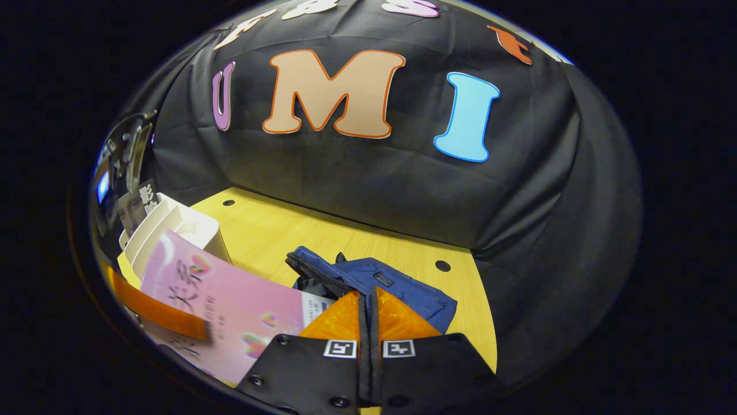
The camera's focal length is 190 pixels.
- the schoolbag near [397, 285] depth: 15.3 in
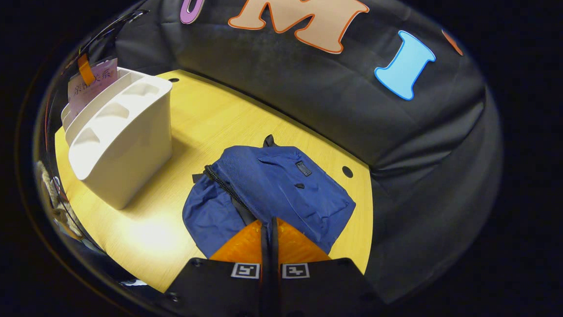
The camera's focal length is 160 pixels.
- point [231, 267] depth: 2.4 in
